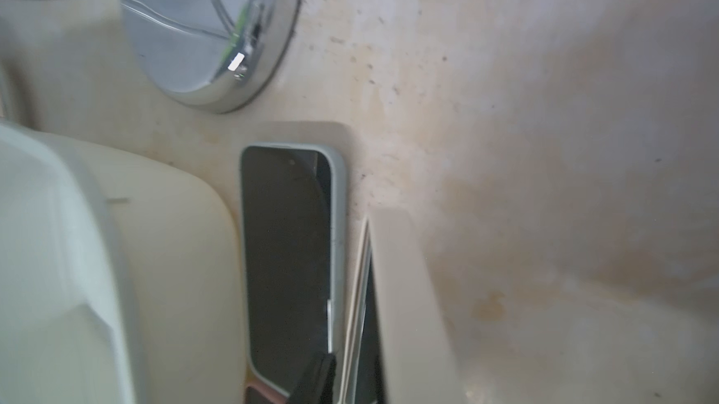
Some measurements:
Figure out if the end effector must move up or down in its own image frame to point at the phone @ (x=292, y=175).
Up.

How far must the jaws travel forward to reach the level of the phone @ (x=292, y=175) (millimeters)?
81 mm.

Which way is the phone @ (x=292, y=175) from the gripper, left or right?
Left.

